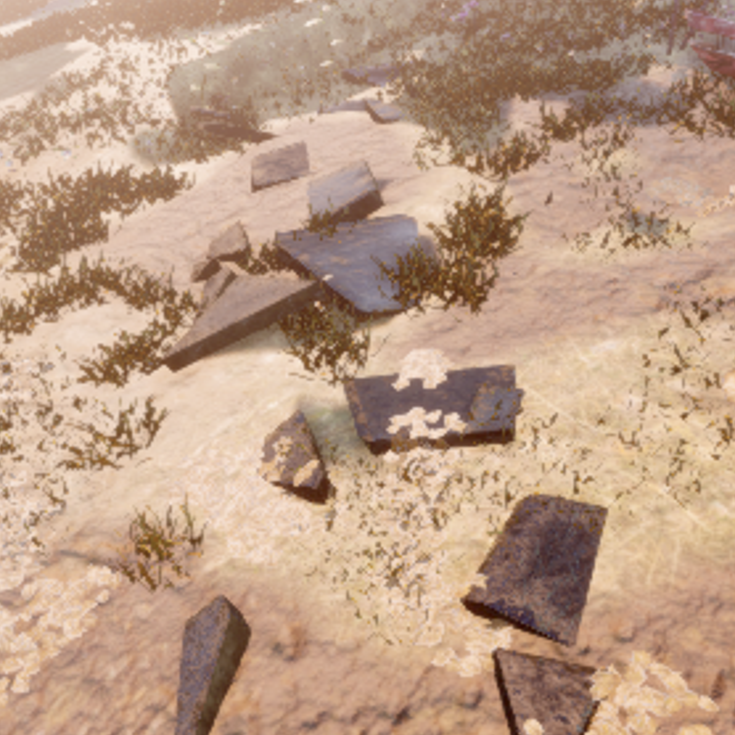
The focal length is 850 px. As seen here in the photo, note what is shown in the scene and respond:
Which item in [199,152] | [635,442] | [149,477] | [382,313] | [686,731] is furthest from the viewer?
[199,152]

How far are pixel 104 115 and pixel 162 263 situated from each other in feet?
23.8

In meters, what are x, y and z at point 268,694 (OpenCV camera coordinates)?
(-0.68, 2.16, 5.93)

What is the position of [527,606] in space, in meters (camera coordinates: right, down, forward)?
(1.06, 1.56, 5.86)

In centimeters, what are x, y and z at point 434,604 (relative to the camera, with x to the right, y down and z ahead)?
(46, 162, 613)

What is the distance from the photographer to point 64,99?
18.5m

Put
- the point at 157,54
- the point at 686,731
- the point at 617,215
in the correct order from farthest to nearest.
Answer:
the point at 157,54 > the point at 617,215 > the point at 686,731

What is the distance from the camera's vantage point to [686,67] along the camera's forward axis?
13.0 m

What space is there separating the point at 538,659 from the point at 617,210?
20.8ft

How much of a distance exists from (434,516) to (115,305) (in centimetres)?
589

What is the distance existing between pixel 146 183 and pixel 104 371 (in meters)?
5.89

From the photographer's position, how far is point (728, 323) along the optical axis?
7791mm

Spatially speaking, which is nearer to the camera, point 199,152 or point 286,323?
point 286,323

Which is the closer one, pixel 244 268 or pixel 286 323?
pixel 286 323

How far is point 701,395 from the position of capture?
23.5 feet

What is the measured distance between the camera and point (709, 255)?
344 inches

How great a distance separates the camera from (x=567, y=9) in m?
17.2

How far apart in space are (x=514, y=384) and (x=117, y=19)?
21020 mm

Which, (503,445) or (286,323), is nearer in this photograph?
(503,445)

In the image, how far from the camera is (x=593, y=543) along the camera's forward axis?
6233 mm

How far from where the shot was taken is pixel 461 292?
30.2 feet

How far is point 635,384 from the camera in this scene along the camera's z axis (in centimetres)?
738

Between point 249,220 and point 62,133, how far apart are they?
7.05 metres
